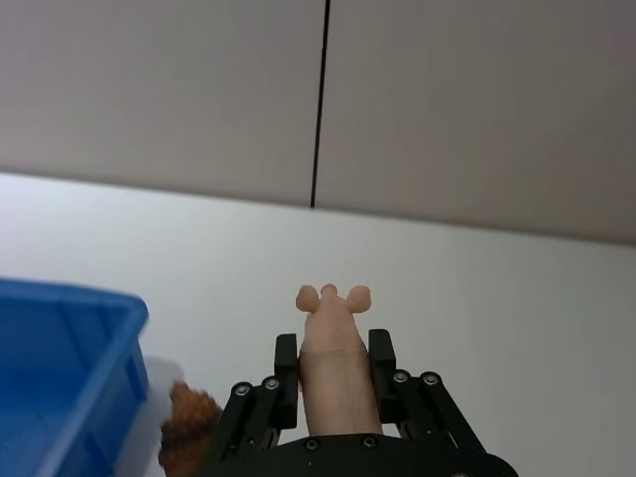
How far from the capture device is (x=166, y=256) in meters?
0.401

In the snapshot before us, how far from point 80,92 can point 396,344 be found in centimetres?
39.7

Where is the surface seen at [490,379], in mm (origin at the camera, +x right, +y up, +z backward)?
(130, -106, -318)

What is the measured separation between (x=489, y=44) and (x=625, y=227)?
0.258m

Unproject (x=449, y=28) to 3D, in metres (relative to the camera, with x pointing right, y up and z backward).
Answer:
(0.113, 0.180, -0.361)

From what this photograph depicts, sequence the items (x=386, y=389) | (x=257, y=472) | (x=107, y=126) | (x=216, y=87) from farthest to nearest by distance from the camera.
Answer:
(x=107, y=126) → (x=216, y=87) → (x=386, y=389) → (x=257, y=472)

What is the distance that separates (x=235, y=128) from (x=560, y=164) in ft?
1.085

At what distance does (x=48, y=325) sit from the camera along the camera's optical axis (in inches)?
10.33

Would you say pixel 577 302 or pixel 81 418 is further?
pixel 577 302

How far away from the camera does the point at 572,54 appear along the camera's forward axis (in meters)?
0.361

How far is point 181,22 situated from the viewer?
1.254 ft

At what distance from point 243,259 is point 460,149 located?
0.790 feet

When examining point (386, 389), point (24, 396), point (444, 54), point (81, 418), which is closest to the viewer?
point (386, 389)

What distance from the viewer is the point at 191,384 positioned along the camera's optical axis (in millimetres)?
295

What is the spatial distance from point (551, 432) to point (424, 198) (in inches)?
9.97

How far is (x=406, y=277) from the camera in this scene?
0.401 meters

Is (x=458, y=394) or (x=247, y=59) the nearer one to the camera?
(x=458, y=394)

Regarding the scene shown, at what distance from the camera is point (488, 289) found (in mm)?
396

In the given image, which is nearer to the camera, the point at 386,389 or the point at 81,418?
the point at 386,389

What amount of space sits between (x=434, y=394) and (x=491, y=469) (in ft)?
0.124

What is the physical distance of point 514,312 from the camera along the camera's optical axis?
1.227ft

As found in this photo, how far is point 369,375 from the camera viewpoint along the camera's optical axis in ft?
0.507

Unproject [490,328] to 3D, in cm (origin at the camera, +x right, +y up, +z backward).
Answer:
(14.6, -7.6, -35.7)
